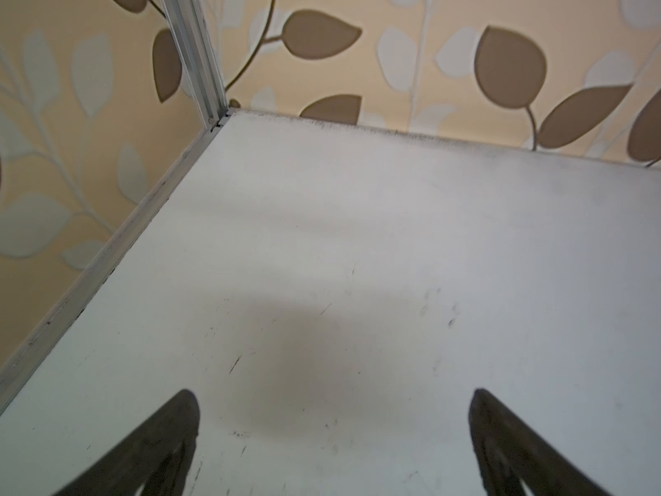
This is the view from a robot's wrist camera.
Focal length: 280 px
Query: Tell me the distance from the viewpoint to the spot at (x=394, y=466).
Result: roughly 18 centimeters
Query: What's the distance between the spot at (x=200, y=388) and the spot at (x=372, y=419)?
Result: roughly 13 centimeters
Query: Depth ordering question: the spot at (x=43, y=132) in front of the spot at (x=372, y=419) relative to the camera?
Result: nope
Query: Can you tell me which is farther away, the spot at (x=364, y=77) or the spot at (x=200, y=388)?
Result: the spot at (x=364, y=77)
